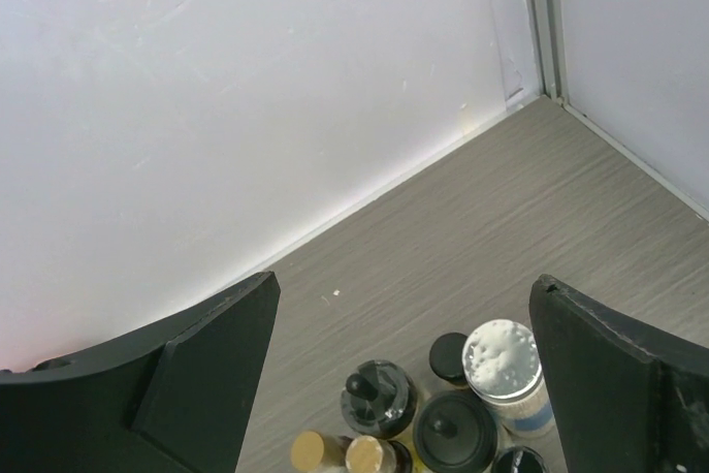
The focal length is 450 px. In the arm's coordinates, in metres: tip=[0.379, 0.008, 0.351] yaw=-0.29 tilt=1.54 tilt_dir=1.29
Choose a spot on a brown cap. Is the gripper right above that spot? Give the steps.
Brown cap: pixel (315, 452)
Going straight down, the gripper lands at: (540, 464)
Gap right in the picture ≈ -0.139 m
Gap up in the picture ≈ -0.008 m, after correcting for the viewing angle (in raw pixels, the point is above the landing spot)
Picture right, in the arm's axes = (cos(yaw), sin(yaw)) = (cos(-0.29), sin(-0.29)) = (0.958, -0.286)
Picture up, in the arm's axes = (-sin(yaw), cos(yaw)) = (0.286, 0.958)
Move = gap right * picture right + gap up * picture up = -0.139 * (0.958, -0.286) + (-0.008) * (0.286, 0.958) = (-0.135, 0.032) m
Goal = tip + move = (0.379, 0.008) + (-0.135, 0.032) = (0.244, 0.040) m
Length of the move = sqrt((-0.135)^2 + 0.032^2) = 0.139 m
Lined up (within 0.02 m)? 0.139 >= 0.02, so no
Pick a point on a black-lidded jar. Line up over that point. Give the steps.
Black-lidded jar: pixel (454, 427)
Going straight down, the gripper lands at: (540, 464)
Gap right in the picture ≈ -0.046 m
Gap up in the picture ≈ 0.009 m
Picture right, in the arm's axes = (cos(yaw), sin(yaw)) = (cos(-0.29), sin(-0.29)) = (0.958, -0.286)
Picture up, in the arm's axes = (-sin(yaw), cos(yaw)) = (0.286, 0.958)
Move = gap right * picture right + gap up * picture up = -0.046 * (0.958, -0.286) + 0.009 * (0.286, 0.958) = (-0.041, 0.022) m
Goal = tip + move = (0.379, 0.008) + (-0.041, 0.022) = (0.338, 0.030) m
Length of the move = sqrt((-0.041)^2 + 0.022^2) = 0.047 m
Lined up before the move (within 0.02 m)? 0.047 >= 0.02, so no
